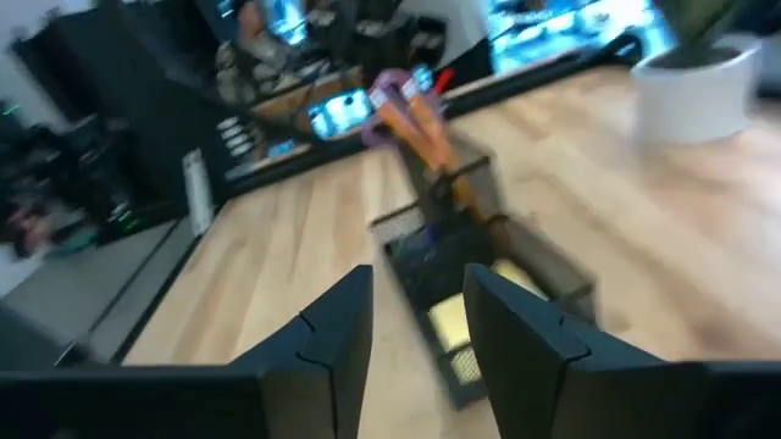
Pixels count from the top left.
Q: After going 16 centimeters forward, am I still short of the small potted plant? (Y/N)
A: Y
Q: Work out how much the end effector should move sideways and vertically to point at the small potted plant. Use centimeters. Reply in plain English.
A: 27.3 centimeters to the right and 4.8 centimeters up, then it's aligned.
